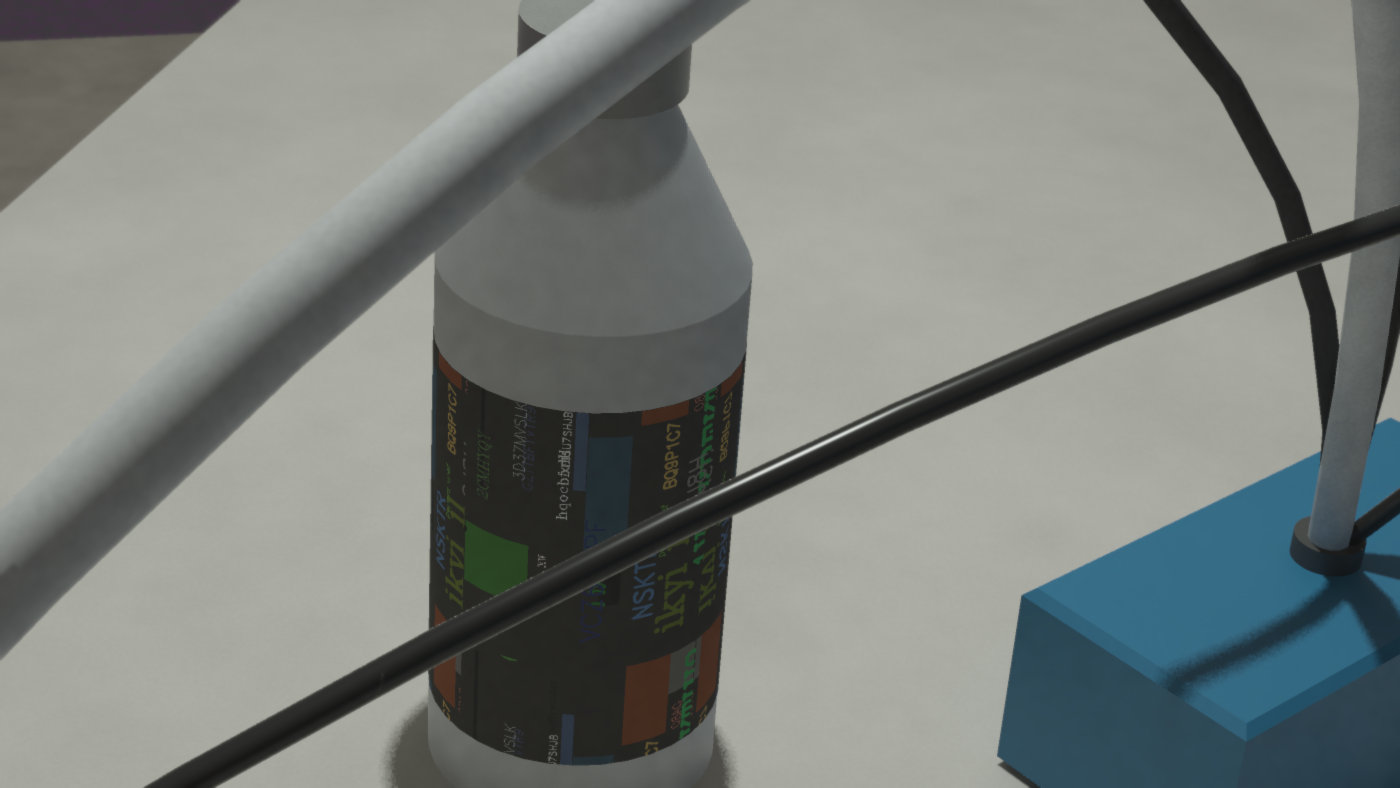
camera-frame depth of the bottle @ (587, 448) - 465mm
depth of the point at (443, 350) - 474mm
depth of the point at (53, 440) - 614mm
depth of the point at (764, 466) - 313mm
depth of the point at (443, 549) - 494mm
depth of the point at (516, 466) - 470mm
